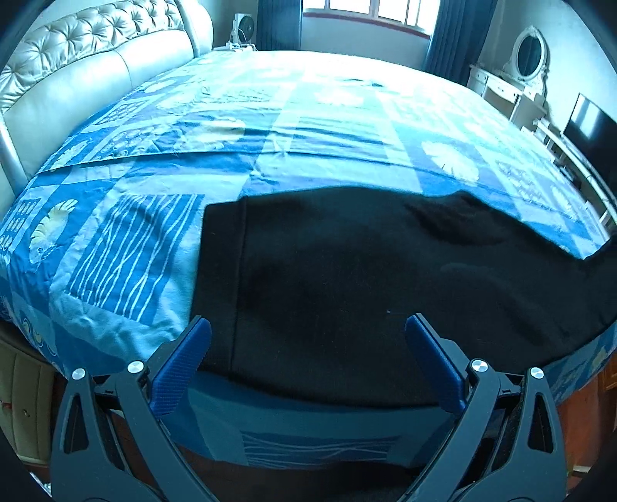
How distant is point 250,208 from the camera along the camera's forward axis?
205mm

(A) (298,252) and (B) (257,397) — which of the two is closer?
(B) (257,397)

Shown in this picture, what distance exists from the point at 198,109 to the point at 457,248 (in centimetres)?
55.6

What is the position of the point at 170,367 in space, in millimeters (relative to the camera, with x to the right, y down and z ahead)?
(-50, 42, 67)

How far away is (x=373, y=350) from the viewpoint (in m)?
0.14

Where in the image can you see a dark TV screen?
(590, 131)

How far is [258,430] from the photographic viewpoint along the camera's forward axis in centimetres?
14.9

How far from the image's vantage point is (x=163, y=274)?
18.9 cm

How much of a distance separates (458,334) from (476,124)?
0.76 meters

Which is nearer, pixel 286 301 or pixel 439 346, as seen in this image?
pixel 439 346

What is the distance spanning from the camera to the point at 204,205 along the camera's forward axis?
0.795 ft

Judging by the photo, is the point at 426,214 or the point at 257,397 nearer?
the point at 257,397

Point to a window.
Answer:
(370, 12)

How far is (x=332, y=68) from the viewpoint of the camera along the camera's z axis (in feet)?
2.44

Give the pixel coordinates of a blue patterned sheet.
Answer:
(269, 115)

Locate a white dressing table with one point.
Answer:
(513, 77)

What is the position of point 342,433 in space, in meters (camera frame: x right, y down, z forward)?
(0.027, 0.146, 0.147)

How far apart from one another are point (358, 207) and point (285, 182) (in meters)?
0.10

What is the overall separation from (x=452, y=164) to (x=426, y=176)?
9.8cm

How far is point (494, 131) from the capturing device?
561mm

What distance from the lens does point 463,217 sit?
0.23 metres

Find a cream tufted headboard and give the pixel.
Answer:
[77,58]
